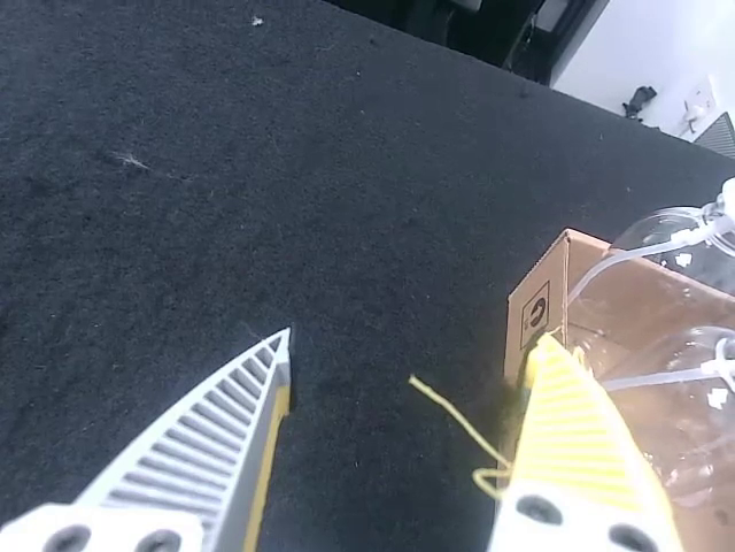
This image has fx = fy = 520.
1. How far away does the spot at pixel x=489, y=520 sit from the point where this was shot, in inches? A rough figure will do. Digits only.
7
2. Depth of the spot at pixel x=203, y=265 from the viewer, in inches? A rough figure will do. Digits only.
9
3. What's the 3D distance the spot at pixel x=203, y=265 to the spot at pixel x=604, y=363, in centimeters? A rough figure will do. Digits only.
17
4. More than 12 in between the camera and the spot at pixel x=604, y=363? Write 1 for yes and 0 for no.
0
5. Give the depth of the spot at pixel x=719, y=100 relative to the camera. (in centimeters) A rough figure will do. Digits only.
139
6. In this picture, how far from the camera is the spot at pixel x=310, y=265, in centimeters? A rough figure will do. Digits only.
23
